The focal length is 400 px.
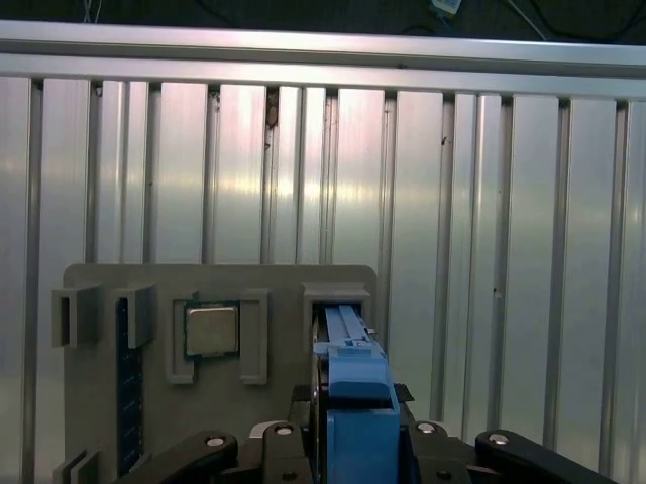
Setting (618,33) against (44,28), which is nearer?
(44,28)

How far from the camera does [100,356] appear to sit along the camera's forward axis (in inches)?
10.29

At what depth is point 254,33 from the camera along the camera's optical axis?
0.27 metres

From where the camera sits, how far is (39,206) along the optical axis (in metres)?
0.27

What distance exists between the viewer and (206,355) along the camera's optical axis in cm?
25.5

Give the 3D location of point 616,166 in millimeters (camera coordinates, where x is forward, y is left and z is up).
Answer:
(275, -205, 57)

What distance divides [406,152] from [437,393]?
16.7 centimetres

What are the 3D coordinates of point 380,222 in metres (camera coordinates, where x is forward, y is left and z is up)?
(0.271, -0.040, 0.017)

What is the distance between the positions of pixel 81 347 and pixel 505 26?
4.218 feet

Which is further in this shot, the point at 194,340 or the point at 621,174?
the point at 621,174

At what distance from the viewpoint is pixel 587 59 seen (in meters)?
0.27

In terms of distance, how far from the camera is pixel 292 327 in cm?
26.1

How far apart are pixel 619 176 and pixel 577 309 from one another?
0.10 metres

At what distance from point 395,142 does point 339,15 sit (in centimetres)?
100.9

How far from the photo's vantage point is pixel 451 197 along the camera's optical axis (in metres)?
0.27

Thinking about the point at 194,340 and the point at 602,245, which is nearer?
the point at 194,340

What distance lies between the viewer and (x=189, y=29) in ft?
0.88

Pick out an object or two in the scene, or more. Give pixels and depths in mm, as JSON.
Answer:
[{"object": "square metal-capped chip", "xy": [212, 332], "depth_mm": 254}, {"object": "dark blue memory strip", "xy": [129, 404], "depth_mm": 249}]
